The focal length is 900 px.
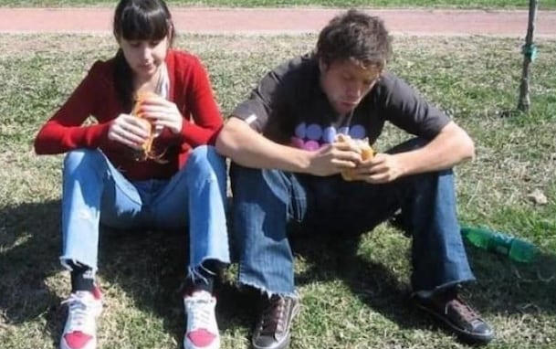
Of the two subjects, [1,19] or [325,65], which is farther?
[1,19]

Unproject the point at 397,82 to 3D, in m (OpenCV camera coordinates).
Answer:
(0.41, -0.32, 3.13)

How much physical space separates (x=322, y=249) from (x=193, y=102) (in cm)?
78

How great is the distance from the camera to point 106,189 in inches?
123

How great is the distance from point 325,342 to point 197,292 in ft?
1.50

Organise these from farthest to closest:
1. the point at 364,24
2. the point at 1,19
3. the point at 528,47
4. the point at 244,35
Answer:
the point at 1,19
the point at 244,35
the point at 528,47
the point at 364,24

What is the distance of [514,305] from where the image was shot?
3.25 m

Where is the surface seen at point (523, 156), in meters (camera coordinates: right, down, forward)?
(1.29, -0.09, 4.77)

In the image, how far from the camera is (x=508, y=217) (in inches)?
158

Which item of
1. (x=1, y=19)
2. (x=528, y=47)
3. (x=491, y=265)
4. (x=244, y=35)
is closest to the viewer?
(x=491, y=265)

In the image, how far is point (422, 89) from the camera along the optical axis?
6256 mm

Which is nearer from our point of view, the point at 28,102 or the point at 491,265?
the point at 491,265

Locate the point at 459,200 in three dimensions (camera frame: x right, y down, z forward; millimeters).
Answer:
(838, 120, 4189)

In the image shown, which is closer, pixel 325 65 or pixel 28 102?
pixel 325 65

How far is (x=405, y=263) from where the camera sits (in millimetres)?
3505

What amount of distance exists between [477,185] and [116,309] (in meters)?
2.00

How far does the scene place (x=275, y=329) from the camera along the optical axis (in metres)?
2.93

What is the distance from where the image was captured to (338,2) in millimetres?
14238

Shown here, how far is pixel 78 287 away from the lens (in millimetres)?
2981

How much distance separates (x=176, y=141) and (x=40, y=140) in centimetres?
47

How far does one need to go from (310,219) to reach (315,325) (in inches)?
15.4

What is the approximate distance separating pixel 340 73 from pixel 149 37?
0.65m

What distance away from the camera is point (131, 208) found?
325 cm
